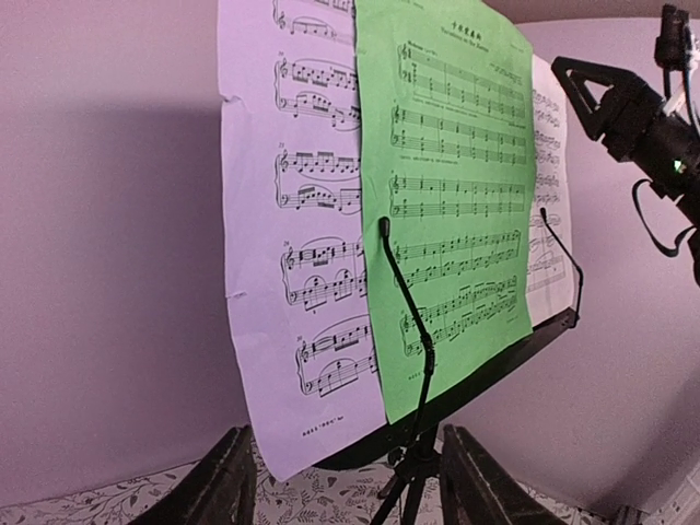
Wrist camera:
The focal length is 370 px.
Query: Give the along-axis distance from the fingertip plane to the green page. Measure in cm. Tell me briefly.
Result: 19.7cm along the approach axis.
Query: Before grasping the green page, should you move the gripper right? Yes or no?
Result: yes
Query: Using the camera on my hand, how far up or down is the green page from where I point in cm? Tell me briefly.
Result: Target offset 10.8cm up.
